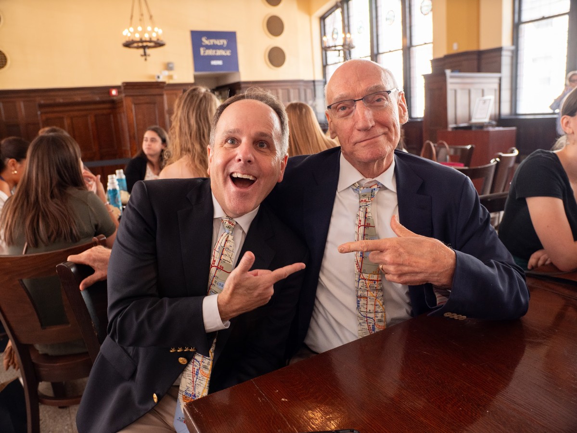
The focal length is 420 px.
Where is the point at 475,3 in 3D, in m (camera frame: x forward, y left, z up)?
(8.26, -3.67, 4.18)

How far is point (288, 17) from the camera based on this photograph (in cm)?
1287

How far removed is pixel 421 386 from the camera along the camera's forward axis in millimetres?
882

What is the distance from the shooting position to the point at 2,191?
291 cm

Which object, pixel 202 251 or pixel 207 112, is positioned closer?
pixel 202 251

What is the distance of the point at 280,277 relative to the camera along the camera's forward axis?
112 centimetres

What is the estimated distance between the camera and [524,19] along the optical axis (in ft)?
26.0

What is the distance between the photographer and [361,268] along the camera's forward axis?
1.38 metres

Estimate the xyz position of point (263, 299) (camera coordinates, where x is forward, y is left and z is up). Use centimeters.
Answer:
(115, 7, -23)

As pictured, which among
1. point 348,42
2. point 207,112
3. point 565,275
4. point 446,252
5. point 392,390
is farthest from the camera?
point 348,42

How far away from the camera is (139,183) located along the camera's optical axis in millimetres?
1323

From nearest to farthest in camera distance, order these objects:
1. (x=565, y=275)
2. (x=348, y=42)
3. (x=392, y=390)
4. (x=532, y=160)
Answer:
1. (x=392, y=390)
2. (x=565, y=275)
3. (x=532, y=160)
4. (x=348, y=42)

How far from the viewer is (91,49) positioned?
10464mm

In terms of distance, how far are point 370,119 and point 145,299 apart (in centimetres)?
93

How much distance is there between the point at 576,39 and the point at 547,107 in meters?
1.20

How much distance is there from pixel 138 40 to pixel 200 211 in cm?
875

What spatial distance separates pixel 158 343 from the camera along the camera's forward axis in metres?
1.18

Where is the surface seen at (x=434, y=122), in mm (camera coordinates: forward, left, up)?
(8201, -2834, 1834)

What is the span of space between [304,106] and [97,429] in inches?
90.3

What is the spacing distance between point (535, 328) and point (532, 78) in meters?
8.57

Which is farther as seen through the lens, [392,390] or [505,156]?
[505,156]

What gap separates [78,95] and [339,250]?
442 inches

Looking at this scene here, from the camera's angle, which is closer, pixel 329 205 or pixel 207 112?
pixel 329 205
